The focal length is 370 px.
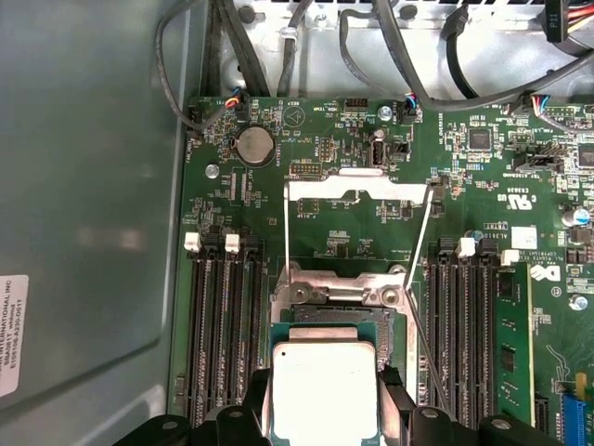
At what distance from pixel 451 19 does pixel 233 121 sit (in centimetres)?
14.0

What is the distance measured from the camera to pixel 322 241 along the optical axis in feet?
0.647

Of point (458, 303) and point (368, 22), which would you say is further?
point (368, 22)

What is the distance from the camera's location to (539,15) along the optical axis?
0.219 m

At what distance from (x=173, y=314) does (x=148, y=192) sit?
6.8cm

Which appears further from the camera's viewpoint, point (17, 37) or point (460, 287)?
point (460, 287)

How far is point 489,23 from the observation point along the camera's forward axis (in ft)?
0.728

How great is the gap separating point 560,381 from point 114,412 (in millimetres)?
210

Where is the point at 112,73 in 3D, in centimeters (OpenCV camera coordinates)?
(-6.8, -5.8, 13.6)

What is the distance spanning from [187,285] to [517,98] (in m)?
0.203

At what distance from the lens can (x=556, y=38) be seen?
17.4 cm

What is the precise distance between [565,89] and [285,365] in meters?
0.223

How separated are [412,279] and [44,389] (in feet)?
0.529

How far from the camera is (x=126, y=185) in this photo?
5.89 inches

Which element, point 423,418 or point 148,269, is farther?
point 148,269

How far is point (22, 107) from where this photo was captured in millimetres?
94

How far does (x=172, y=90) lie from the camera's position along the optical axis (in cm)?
19.1

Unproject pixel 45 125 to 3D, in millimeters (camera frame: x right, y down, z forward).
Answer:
(-71, -29, 103)

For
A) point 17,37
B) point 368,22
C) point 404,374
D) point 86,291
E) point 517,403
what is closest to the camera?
point 17,37

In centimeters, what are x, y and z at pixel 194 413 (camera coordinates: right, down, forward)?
(-5.2, 9.5, 18.8)

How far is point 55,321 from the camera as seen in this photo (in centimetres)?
10.9

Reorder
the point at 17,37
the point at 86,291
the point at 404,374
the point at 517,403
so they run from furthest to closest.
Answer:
the point at 404,374
the point at 517,403
the point at 86,291
the point at 17,37

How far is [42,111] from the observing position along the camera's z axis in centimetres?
10.1
